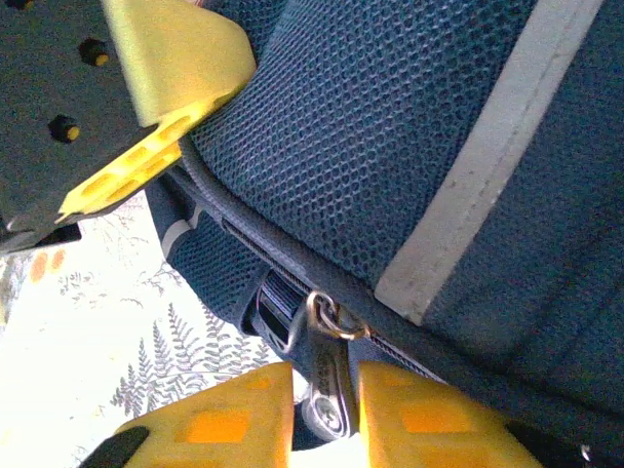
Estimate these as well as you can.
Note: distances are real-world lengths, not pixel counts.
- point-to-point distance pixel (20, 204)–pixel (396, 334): 7.9 centimetres
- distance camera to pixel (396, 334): 7.4 centimetres
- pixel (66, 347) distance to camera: 35.9 centimetres
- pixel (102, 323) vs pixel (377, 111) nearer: pixel (377, 111)
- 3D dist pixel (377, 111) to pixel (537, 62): 2.8 centimetres
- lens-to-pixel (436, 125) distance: 7.3 centimetres
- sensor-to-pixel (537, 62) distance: 6.6 centimetres
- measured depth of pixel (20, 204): 8.1 centimetres
